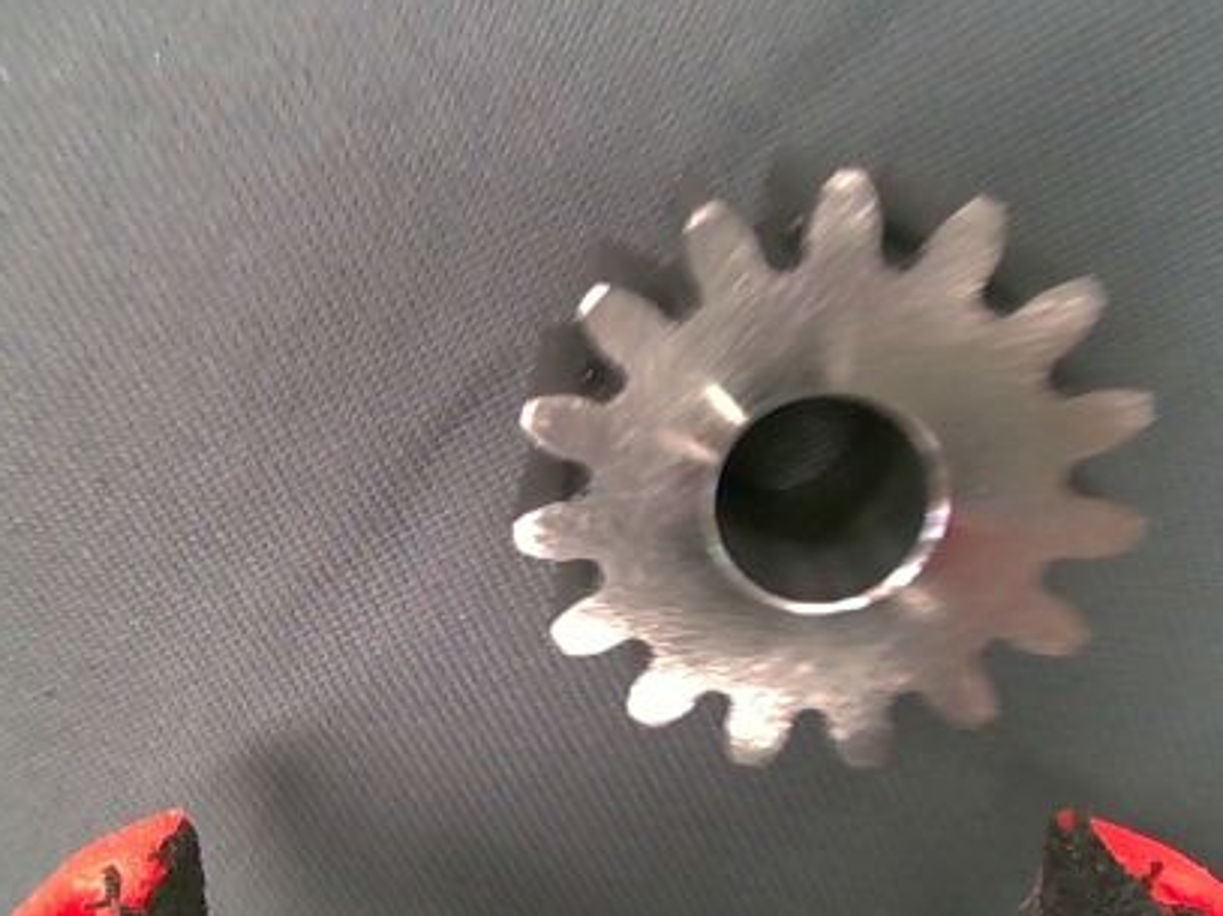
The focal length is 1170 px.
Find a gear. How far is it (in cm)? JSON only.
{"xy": [830, 575], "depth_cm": 8.7}
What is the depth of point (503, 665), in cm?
11.1
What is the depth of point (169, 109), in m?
0.094
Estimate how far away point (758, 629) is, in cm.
8.5
